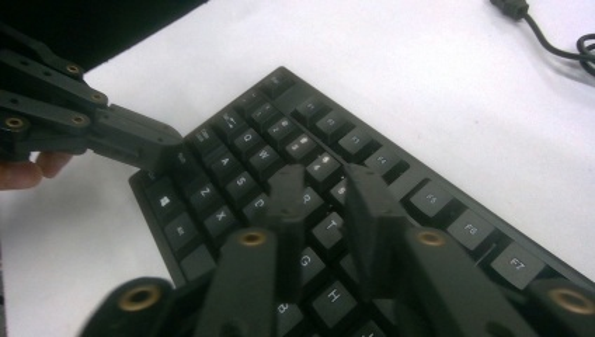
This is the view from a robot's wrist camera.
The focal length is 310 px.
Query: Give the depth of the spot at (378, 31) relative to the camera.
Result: Approx. 23.2 centimeters.
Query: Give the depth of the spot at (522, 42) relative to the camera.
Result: Approx. 19.3 centimeters.
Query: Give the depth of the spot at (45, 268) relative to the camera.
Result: Approx. 18.5 centimeters.
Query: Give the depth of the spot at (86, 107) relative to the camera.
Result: Approx. 15.0 centimeters.
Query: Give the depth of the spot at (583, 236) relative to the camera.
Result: Approx. 12.7 centimeters.
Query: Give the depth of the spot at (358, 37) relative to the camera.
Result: Approx. 23.4 centimeters.
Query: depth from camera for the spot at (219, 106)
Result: Approx. 22.7 centimeters.
